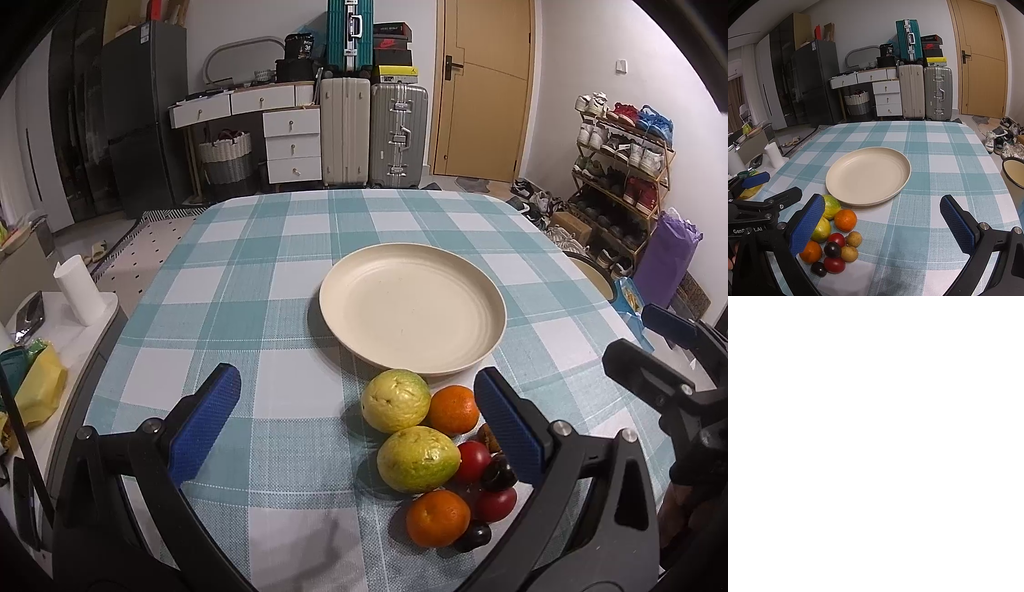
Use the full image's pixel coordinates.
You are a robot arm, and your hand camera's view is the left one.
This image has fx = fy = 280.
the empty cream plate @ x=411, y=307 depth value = 32 centimeters
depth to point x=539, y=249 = 45 centimeters
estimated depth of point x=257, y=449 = 19 centimeters
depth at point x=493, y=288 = 32 centimeters
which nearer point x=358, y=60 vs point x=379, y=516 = point x=379, y=516
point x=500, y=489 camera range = 14 centimeters
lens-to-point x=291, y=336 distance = 29 centimeters
